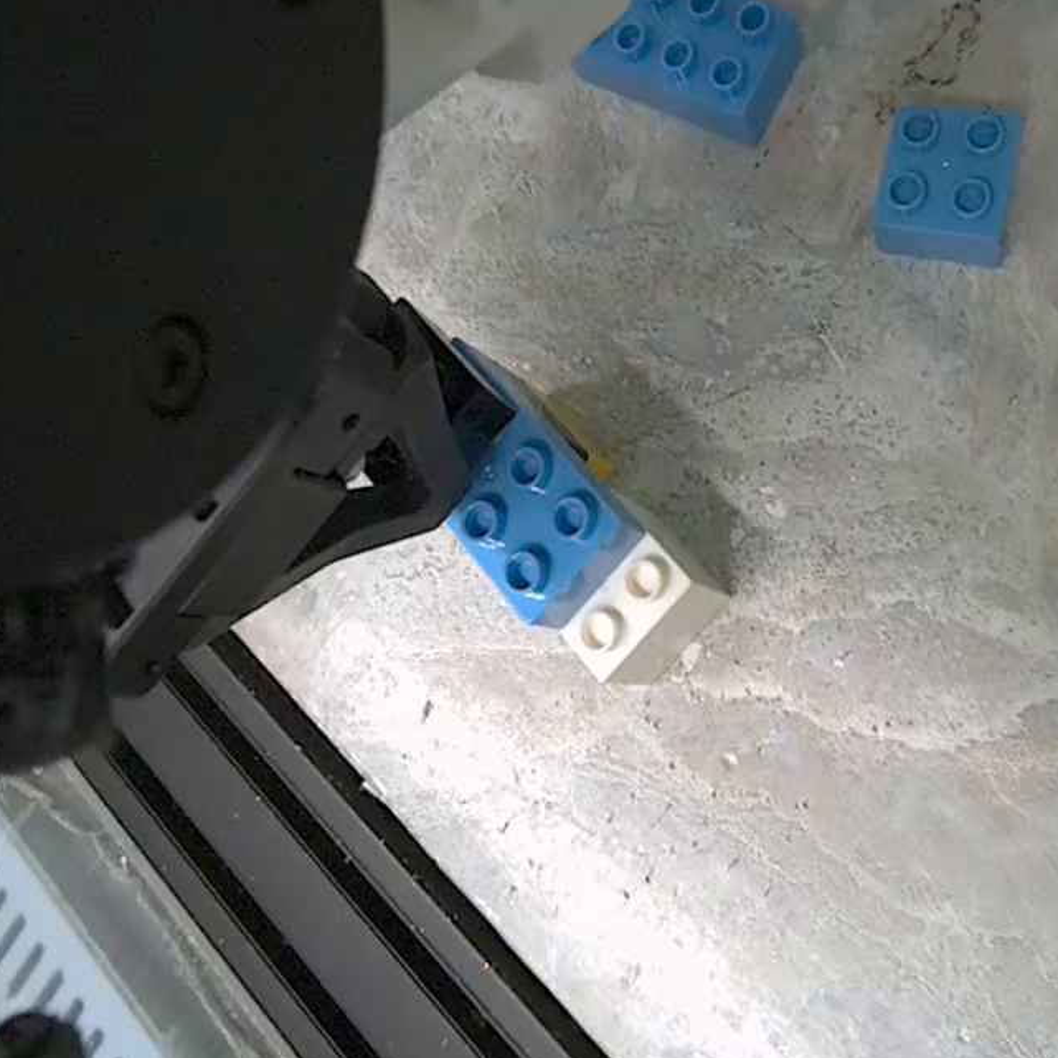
Operator: For someone facing the camera, would it be right to tell them the light blue square brick located at (954, 184) is on their left compared to the loose long light blue brick located at (690, 51)? Format: JSON
Robot: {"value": "yes"}
Operator: If the light blue square brick located at (954, 184) were nudged slightly to the left from the camera's view, would the light blue square brick located at (954, 184) and the loose long light blue brick located at (690, 51) end up closer together or further apart? Format: JSON
Robot: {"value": "closer together"}
